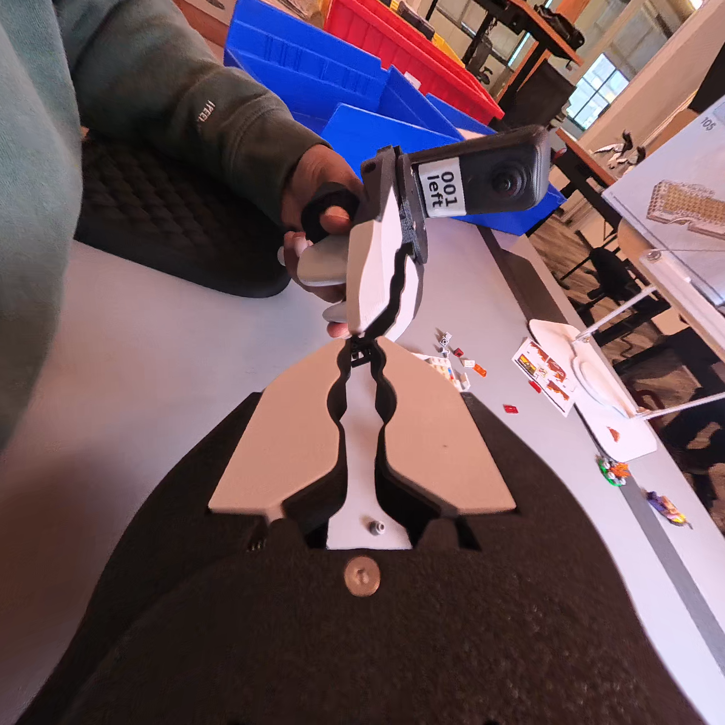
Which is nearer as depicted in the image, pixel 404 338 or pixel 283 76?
pixel 404 338

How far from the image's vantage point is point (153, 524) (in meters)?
0.060

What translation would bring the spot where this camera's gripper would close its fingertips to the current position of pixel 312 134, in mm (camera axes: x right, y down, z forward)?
(-37, -163, 85)

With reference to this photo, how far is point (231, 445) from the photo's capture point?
7.7 centimetres

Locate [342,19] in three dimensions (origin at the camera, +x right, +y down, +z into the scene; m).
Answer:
(-0.037, -0.636, 0.563)

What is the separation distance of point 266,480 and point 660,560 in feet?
1.509

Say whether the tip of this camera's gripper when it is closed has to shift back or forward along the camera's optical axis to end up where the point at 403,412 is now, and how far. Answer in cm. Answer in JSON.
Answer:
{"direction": "back", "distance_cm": 5.6}

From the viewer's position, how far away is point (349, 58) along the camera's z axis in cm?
47.2

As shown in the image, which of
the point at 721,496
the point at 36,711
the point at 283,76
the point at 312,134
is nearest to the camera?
the point at 36,711

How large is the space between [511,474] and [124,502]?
180mm

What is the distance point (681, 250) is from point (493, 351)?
22.2 centimetres

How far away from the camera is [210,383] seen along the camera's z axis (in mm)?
204

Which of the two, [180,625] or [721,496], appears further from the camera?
[721,496]

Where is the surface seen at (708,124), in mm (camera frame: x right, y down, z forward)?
(372, -255, 327)

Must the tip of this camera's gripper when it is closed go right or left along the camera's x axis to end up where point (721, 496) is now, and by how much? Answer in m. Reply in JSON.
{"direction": "right", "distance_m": 2.559}

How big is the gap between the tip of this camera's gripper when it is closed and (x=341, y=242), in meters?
0.063

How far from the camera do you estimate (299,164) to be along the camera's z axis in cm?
22.3

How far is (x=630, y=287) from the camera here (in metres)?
1.467

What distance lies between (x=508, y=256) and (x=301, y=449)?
64.4 cm

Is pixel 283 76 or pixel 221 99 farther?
pixel 283 76

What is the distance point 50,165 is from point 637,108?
559.5 centimetres

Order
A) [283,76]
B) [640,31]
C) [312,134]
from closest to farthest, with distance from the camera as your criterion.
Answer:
1. [312,134]
2. [283,76]
3. [640,31]

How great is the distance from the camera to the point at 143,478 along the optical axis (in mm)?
161

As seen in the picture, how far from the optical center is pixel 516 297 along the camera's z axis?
0.513m

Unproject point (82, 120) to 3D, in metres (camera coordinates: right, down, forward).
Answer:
(-0.226, -0.195, 0.245)

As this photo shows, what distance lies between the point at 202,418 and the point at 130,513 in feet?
0.190

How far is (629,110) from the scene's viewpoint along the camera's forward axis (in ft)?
11.767
